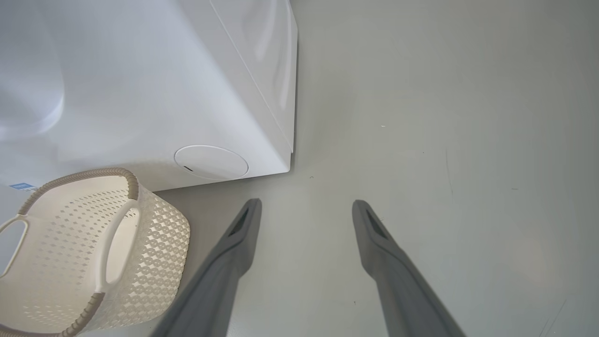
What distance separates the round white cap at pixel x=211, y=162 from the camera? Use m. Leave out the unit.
0.332
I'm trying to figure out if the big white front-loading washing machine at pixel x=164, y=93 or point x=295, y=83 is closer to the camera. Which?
big white front-loading washing machine at pixel x=164, y=93
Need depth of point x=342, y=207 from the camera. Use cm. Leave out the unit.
32.8
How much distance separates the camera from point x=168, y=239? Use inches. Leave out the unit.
13.1
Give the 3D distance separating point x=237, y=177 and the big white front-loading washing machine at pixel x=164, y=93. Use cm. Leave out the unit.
18.2
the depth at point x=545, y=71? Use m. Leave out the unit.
0.329
